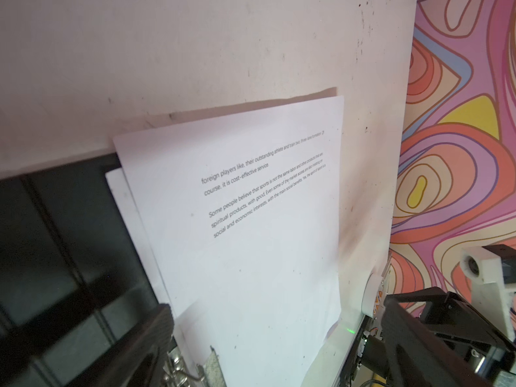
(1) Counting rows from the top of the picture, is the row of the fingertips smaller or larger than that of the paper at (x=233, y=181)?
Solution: Larger
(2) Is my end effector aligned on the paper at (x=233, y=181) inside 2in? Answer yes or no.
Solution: Yes
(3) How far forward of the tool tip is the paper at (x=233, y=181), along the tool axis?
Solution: Roughly 64mm
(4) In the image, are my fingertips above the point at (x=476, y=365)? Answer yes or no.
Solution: Yes
